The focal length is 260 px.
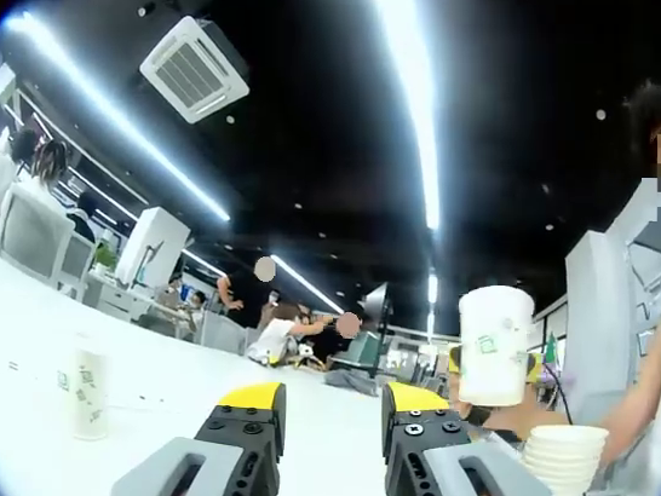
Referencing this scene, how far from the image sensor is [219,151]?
2793 mm

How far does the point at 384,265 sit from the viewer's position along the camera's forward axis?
14.098 ft

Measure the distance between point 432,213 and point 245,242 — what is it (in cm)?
373.5

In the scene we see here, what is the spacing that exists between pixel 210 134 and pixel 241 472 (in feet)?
10.442

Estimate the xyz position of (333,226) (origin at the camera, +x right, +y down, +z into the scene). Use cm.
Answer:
(4.2, -30.3, 367.7)

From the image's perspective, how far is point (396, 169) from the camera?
243.5 cm

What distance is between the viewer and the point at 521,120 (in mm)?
1425

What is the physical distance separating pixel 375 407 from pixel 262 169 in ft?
9.291

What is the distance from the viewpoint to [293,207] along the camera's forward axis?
11.535ft

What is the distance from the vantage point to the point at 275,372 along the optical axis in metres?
1.015

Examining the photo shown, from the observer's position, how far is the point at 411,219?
3.049m

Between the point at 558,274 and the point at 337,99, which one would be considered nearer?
the point at 337,99

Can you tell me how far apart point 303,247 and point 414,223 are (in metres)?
2.117

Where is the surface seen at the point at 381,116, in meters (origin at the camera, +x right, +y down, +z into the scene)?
(0.421, -1.118, 1.937)

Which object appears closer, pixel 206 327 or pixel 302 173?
pixel 206 327

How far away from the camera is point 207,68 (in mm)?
1528

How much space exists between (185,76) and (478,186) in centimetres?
295.2

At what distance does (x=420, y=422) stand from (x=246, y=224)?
178.46 inches

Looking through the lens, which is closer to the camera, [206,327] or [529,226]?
[206,327]

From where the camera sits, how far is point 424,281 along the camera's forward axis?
4352mm

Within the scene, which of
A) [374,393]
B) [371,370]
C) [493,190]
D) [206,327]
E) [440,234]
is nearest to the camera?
[374,393]

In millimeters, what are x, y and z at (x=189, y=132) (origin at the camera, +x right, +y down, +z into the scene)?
(-1701, -1430, 2544)

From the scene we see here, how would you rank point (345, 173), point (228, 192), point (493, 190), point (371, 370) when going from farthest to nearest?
point (228, 192) → point (345, 173) → point (493, 190) → point (371, 370)
